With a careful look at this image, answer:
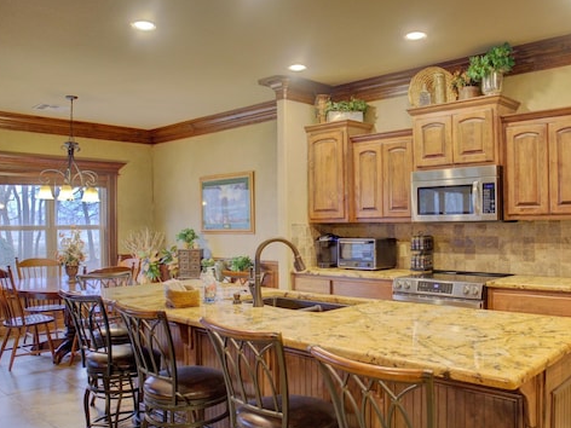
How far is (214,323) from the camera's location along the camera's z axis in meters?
2.15

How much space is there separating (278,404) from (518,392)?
918 millimetres

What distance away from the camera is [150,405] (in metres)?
2.55

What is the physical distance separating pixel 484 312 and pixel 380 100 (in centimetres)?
310

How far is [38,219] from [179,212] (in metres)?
1.83

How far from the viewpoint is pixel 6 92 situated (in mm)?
5585

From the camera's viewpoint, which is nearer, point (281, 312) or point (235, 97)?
point (281, 312)

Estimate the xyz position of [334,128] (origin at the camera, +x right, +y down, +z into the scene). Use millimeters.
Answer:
(476, -823, 5077)

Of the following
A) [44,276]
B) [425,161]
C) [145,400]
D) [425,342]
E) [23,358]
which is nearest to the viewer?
[425,342]

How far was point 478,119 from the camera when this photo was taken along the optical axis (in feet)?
13.5

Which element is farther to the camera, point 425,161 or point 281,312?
point 425,161

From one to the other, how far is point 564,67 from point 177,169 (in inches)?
207

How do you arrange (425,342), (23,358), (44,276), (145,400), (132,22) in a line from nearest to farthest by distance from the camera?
(425,342), (145,400), (132,22), (23,358), (44,276)

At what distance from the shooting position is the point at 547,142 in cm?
380

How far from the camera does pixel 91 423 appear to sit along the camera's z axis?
3439 mm

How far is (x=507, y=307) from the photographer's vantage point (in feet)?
12.1

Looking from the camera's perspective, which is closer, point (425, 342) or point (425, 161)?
point (425, 342)

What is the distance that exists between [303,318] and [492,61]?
2.78m

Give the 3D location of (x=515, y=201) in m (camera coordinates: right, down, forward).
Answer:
(1.77, -0.10, 3.96)

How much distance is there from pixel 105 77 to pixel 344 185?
97.2 inches

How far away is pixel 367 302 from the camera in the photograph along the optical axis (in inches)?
117

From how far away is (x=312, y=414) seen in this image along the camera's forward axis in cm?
204

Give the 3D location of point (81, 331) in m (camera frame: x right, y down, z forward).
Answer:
(-1.23, 0.72, 3.24)
